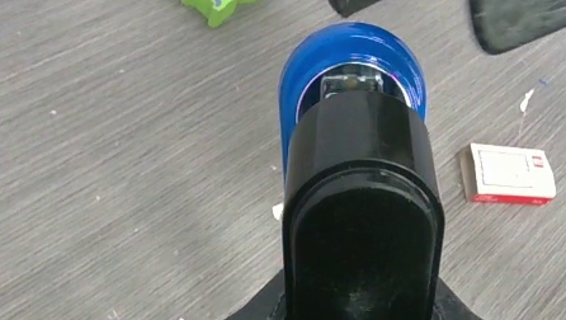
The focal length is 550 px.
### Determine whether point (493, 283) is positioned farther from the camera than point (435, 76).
Nope.

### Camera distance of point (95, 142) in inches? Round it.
Looks like 12 inches.

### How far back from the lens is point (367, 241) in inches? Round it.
Somewhere near 3 inches.

